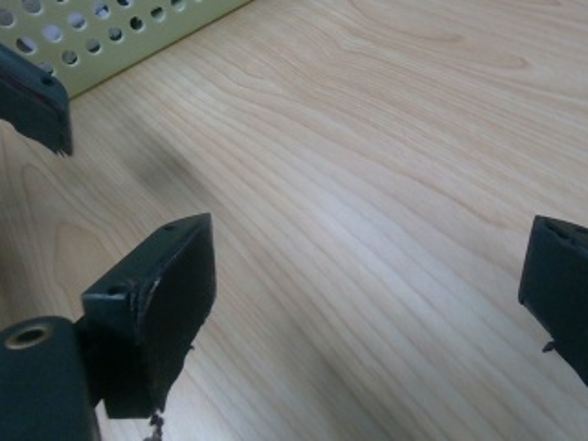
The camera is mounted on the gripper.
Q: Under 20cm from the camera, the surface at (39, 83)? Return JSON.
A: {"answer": true}
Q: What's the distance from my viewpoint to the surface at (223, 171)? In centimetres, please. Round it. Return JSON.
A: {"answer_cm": 20}
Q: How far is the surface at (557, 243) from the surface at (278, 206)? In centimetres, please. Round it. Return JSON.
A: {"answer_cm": 12}
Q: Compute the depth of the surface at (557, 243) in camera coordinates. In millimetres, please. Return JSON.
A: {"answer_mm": 78}
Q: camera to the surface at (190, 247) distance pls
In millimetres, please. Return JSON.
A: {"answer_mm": 84}
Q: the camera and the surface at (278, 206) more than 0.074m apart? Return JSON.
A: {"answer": true}
